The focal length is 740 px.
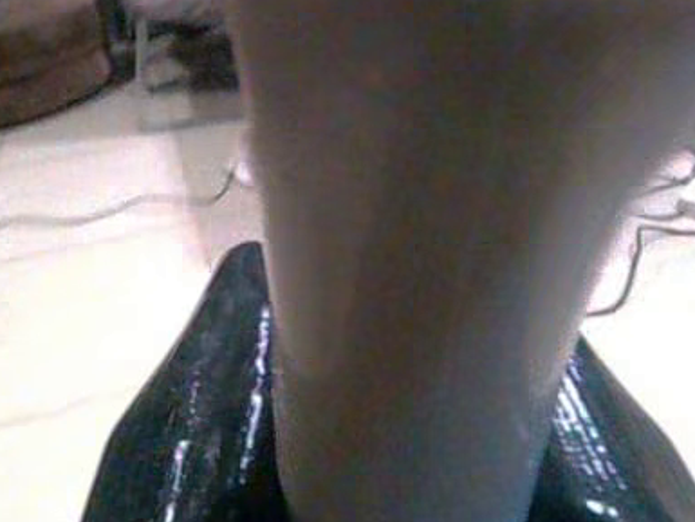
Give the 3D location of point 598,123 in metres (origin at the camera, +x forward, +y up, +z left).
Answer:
(0.049, 0.009, -0.017)

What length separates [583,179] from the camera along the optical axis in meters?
0.051

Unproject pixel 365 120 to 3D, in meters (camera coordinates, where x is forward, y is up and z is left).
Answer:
(0.049, 0.009, -0.001)

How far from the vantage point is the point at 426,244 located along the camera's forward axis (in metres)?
0.052

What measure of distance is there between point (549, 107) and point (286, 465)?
3.4 centimetres

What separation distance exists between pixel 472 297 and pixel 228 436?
22 millimetres

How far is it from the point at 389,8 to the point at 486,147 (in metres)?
0.011

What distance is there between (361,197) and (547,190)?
13 mm

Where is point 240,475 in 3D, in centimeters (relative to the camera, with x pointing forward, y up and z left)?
(5.6, -1.6, 0.8)

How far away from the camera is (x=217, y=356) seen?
65 mm

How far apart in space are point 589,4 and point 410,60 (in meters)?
0.011

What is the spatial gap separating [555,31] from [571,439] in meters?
0.033

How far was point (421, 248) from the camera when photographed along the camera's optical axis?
0.052 meters

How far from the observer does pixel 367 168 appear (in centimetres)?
5.0

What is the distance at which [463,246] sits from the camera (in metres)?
0.052

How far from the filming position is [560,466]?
60 millimetres

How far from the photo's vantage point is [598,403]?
0.066m

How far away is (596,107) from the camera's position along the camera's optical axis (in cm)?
4.9
